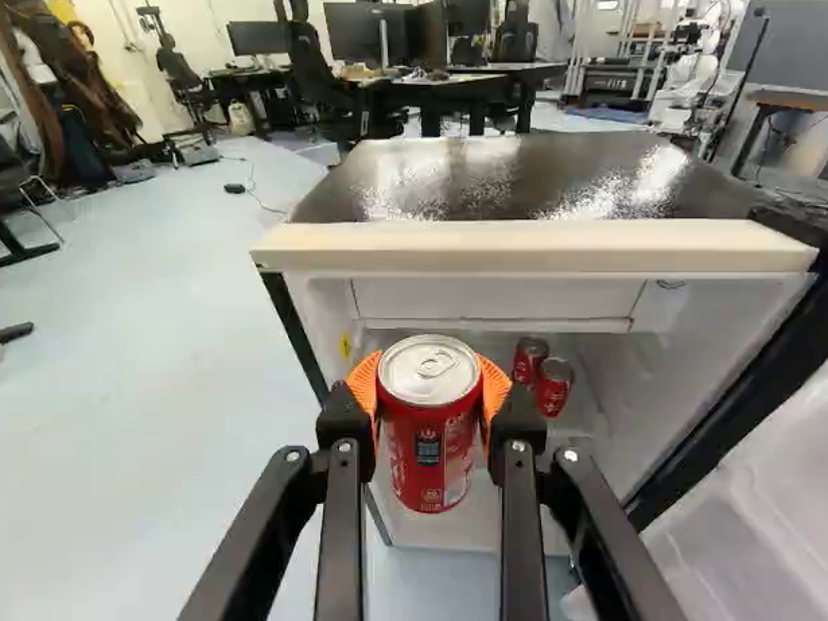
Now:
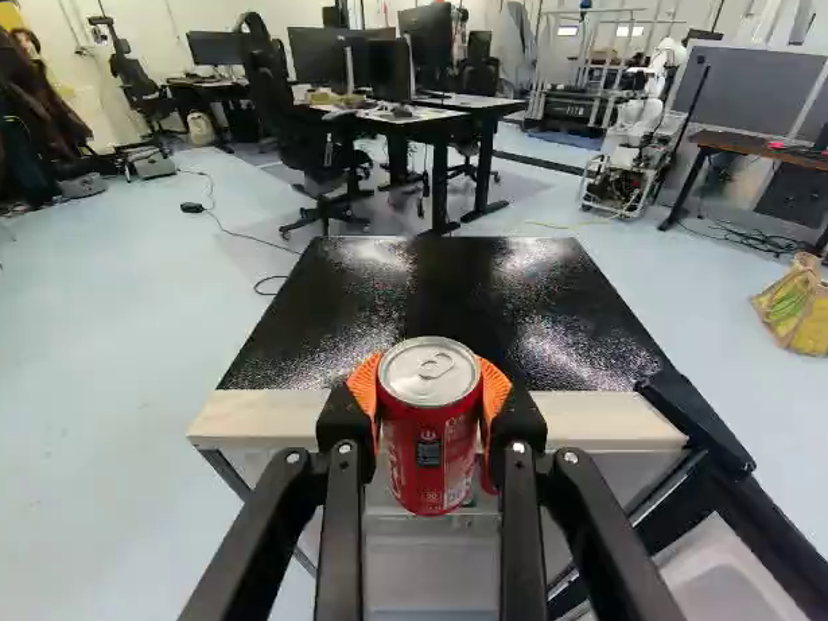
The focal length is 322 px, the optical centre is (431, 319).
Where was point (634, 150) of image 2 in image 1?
[686, 111]
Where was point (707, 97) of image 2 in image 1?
[766, 56]
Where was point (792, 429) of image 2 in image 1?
out of view
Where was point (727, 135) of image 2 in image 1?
[789, 94]
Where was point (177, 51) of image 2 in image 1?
[217, 44]
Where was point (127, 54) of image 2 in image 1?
[172, 48]
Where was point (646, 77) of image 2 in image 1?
[700, 30]
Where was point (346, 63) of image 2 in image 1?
[381, 37]
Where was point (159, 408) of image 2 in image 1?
[206, 361]
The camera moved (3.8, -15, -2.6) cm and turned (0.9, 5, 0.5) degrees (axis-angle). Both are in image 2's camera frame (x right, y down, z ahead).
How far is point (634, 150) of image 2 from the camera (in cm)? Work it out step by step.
Same point in image 1: (686, 111)
Lens distortion: small
Without the rotation = (686, 111) rotated by (-0.9, -5, -0.5) degrees = (639, 128)
Shift in y = 128 − 150 = -22 px
Pixels from centre = 128 − 319 = -191 px
Depth = (focal length × move down − pixels from centre × move ahead) / shift = (322 × (-15) − (-191) × (-2.6)) / (-22) = (-4830 − 496.6) / (-22) = -5326.6 / (-22) = 242.1 cm
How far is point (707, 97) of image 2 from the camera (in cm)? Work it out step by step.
Same point in image 1: (766, 56)
Lens distortion: too large to triangulate
Estimated depth ≈ 235.1 cm
